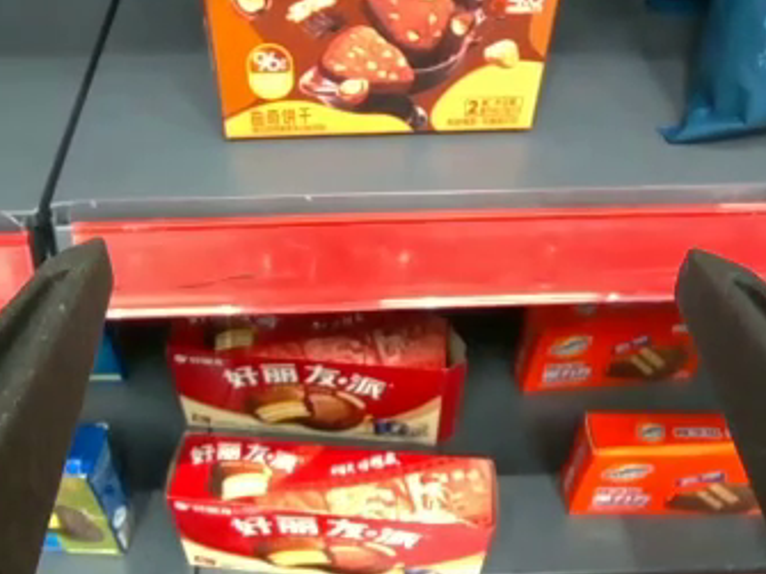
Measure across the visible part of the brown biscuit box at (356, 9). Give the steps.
Physical size ≈ 13.3 cm
Edges: (206, 9), (554, 9)
Apparent size = 554 - 206 = 348 px
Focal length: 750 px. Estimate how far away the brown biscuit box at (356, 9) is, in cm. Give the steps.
Distance = focal length · physical size / apparent size = 750 · 13.3 / 348 = 28.7 cm
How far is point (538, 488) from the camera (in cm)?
67.2
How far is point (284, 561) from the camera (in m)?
0.603
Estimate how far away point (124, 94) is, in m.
0.353
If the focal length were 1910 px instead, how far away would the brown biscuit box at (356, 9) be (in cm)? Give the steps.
Distance = focal length · physical size / apparent size = 1910 · 13.3 / 348 = 73.0 cm
